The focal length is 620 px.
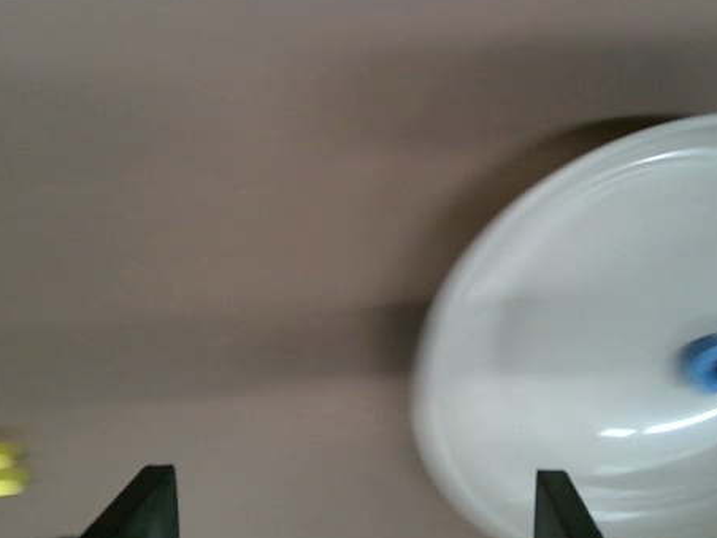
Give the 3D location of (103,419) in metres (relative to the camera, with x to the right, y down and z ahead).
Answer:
(-0.105, 0.062, 0.262)

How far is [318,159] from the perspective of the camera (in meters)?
0.210

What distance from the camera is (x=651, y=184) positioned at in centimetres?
20.6

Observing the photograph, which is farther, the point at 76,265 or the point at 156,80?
the point at 76,265

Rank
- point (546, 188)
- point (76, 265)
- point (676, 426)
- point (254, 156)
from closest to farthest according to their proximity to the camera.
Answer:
point (546, 188)
point (254, 156)
point (76, 265)
point (676, 426)

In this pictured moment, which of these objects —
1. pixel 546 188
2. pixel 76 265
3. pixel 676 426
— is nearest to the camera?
pixel 546 188

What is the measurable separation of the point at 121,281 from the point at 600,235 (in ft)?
0.578

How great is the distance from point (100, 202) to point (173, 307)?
46mm

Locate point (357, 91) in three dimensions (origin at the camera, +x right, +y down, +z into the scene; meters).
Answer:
(0.000, -0.058, 0.200)

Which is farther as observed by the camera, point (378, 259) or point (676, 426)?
point (676, 426)

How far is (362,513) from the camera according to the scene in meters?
0.282

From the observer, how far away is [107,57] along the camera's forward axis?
0.198 m

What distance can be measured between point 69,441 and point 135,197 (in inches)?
4.64

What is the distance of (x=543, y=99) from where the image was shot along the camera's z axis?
0.651ft

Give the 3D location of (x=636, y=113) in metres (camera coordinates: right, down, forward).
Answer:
(0.094, -0.053, 0.199)

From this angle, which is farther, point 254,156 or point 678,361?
point 678,361

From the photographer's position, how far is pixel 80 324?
0.242m

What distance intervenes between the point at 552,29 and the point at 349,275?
0.358ft

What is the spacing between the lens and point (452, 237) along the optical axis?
0.725ft

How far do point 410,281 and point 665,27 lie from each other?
0.121 m

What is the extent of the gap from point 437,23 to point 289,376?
0.144 metres

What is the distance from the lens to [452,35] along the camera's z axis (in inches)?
7.53

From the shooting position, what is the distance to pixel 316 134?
207 mm
